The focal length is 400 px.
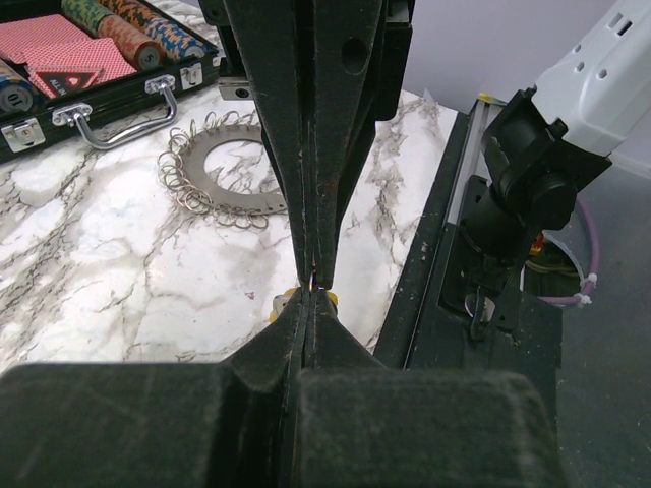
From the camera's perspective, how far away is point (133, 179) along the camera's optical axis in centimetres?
37.2

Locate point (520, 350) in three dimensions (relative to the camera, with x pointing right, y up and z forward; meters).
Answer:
(0.164, -0.087, 0.338)

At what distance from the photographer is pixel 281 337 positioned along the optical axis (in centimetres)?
9.7

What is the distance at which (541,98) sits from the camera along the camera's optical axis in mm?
294

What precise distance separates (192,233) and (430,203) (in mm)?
252

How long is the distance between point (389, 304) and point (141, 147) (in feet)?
0.948

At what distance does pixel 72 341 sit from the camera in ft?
0.893

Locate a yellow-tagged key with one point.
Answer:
[284,298]

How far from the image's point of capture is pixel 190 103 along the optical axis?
45.9 centimetres

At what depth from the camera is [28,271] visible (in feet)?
0.972

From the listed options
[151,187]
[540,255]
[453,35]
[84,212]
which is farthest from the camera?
[453,35]

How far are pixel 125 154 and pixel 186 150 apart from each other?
58mm

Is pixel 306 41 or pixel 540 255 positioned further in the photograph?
pixel 540 255

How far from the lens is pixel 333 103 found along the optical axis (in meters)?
0.121

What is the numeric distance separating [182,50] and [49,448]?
0.514 metres

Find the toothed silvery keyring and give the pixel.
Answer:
[219,175]

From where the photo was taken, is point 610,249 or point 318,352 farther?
point 610,249

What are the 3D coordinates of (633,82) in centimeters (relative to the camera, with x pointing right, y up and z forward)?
(19.2, 10.4, 24.8)

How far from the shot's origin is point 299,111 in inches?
4.87
